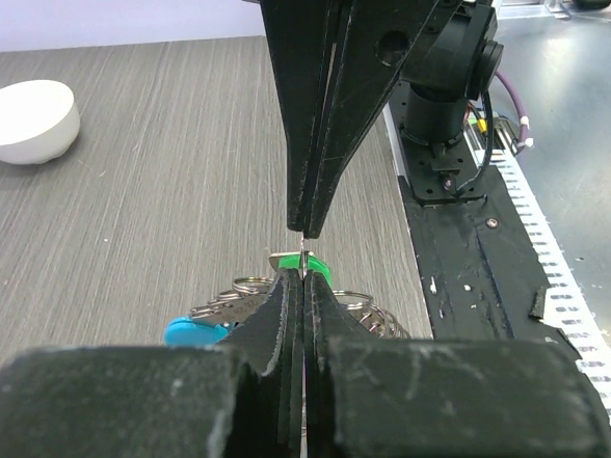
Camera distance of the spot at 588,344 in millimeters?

303

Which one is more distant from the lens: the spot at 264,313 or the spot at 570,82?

spot at 570,82

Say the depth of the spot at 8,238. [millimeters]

400

